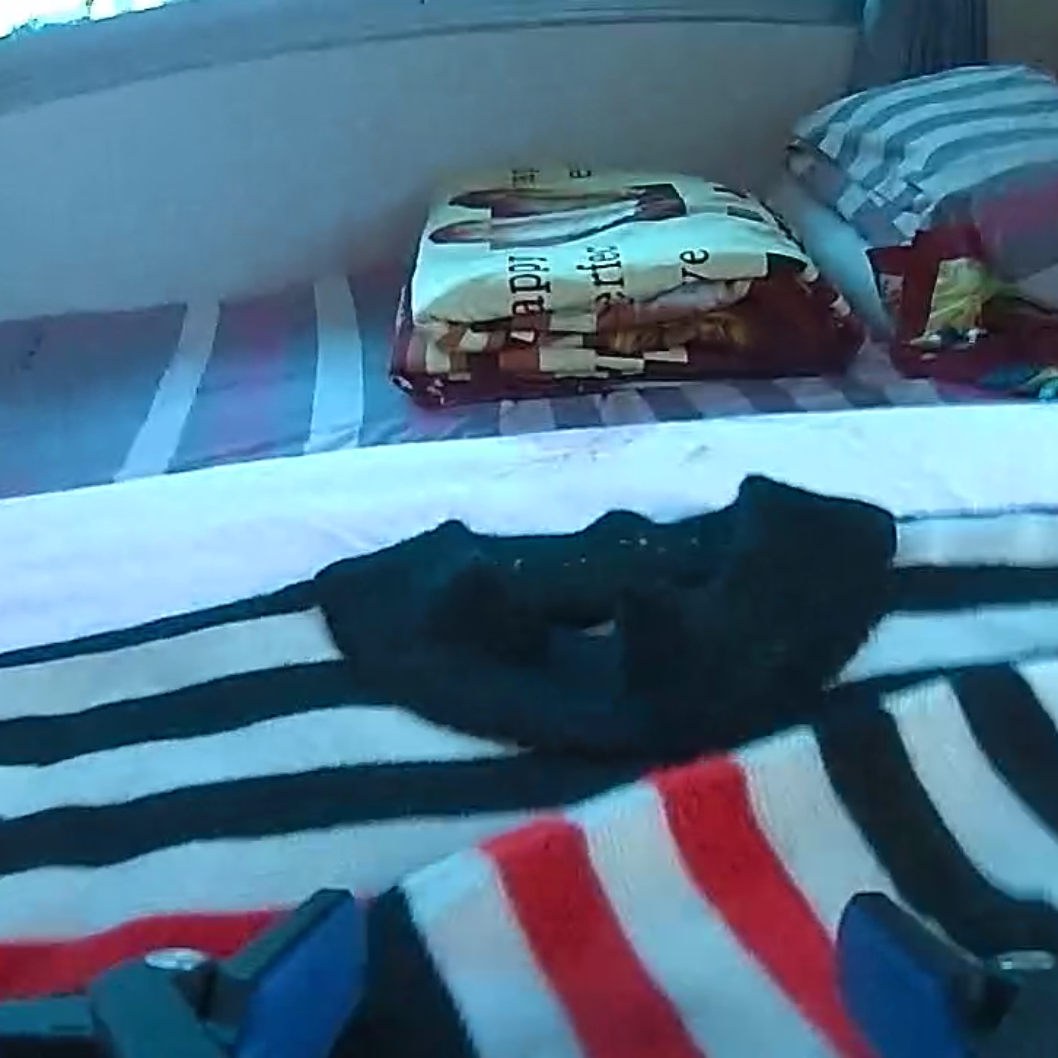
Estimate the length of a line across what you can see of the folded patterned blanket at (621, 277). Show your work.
Actual size ~ 44.7 cm
Edge pixels: (402, 296), (810, 262)
Size in pixels = sqrt((810 - 402)**2 + (296 - 262)**2) = 409 px
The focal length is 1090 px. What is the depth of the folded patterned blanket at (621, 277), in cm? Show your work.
Distance = focal length * actual size / size in pixels = 1090 * 44.7 / 409 = 119.1 cm
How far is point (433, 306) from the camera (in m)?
1.077
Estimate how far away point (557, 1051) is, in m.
0.165
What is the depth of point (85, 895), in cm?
19.1
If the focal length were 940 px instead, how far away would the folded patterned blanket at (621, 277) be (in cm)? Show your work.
Distance = focal length * actual size / size in pixels = 940 * 44.7 / 409 = 102.7 cm
